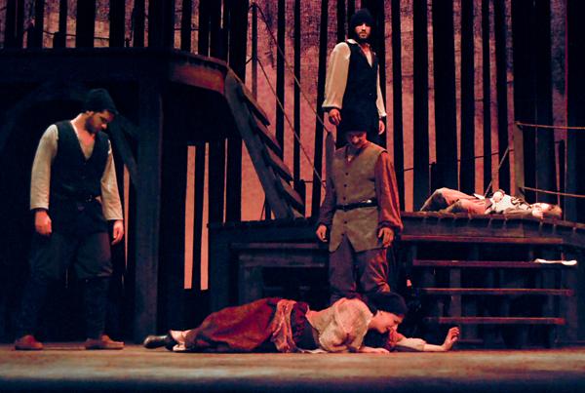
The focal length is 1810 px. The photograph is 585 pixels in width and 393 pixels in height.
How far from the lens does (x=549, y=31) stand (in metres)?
19.6

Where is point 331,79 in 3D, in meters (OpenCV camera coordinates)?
(0.31, -0.94, 14.56)

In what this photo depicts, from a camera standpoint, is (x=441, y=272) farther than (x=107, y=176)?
Yes

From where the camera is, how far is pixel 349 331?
1277 cm

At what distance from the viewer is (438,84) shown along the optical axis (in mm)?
20071

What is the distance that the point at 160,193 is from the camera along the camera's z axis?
15128 millimetres

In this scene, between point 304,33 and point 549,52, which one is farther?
point 304,33

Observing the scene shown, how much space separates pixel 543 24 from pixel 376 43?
7.08 ft

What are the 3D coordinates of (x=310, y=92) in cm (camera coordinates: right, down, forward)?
(27, -155, 2688)

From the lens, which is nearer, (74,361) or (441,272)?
(74,361)

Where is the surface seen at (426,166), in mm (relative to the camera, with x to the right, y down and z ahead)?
(1446, -326, 19551)

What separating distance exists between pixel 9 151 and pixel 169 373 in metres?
7.43

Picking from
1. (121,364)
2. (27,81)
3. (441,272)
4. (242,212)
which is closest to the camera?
(121,364)

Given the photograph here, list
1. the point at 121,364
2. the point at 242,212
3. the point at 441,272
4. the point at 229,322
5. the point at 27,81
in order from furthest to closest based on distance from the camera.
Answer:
the point at 242,212
the point at 441,272
the point at 27,81
the point at 229,322
the point at 121,364

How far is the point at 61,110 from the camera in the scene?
16.9 metres

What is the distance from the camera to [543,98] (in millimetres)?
19090

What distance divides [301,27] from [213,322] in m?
14.9

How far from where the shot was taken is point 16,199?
1640cm

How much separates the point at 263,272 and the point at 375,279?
77.7 inches

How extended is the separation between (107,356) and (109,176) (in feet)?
8.44

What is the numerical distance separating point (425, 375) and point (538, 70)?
1063 centimetres

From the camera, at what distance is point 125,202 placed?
2580cm

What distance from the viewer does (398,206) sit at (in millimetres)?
13656
